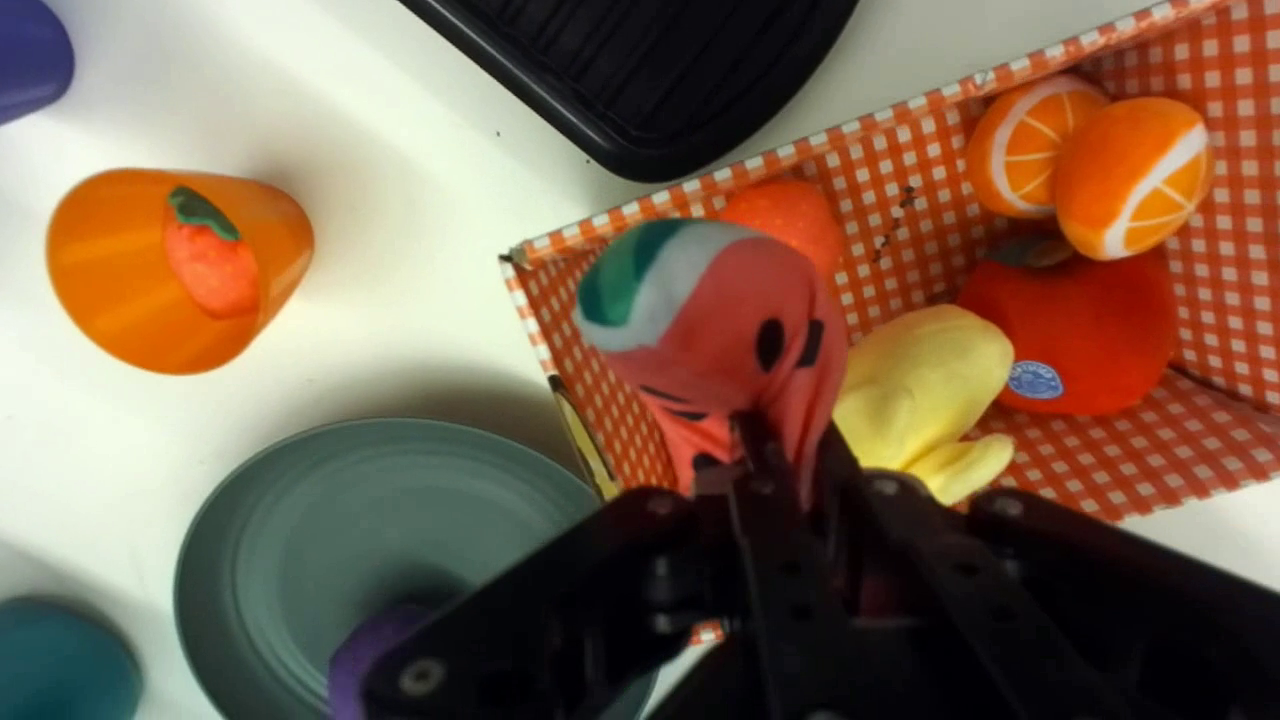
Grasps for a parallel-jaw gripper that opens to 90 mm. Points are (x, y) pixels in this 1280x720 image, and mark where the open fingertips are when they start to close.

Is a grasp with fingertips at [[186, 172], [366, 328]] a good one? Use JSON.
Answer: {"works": false, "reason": "finger_hits_object"}

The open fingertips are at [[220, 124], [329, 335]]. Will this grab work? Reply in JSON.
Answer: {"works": false, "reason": "slips"}

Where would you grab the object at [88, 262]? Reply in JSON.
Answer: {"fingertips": [[177, 150], [280, 344]]}

